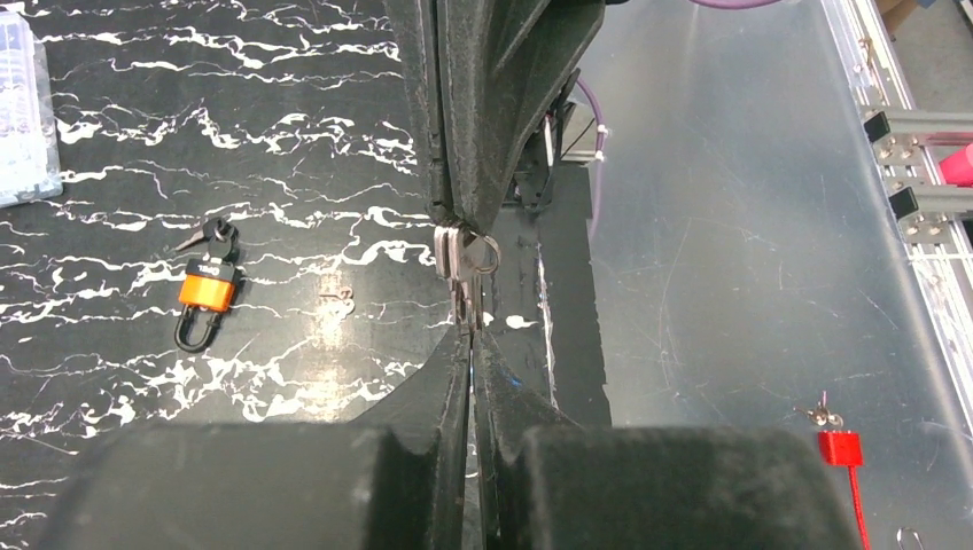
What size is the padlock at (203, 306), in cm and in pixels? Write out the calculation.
True size: about 8.6 cm
Endpoints: (191, 352), (215, 262)
Apparent size = sqrt((215 - 191)^2 + (352 - 262)^2) = 93 px
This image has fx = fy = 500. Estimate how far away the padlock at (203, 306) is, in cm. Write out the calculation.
Distance = focal length * true size / apparent size = 500 * 8.6 / 93 = 46.2 cm
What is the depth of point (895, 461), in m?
0.492
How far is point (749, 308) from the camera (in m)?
0.529
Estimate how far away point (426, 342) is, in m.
0.480
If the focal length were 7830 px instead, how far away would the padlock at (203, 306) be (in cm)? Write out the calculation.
Distance = focal length * true size / apparent size = 7830 * 8.6 / 93 = 724.1 cm
